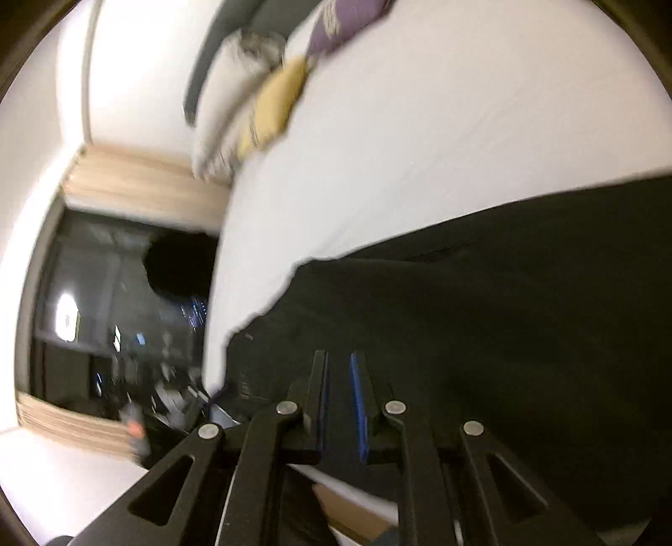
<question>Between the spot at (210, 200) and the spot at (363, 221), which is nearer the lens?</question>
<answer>The spot at (363, 221)</answer>
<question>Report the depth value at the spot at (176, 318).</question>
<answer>2.23m</answer>
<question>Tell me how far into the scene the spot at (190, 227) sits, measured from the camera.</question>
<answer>2.09m</answer>
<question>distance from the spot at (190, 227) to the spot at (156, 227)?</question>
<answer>0.41m</answer>
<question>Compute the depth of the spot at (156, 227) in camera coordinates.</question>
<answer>2.04m</answer>
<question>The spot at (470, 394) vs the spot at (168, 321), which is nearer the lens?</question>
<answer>The spot at (470, 394)</answer>
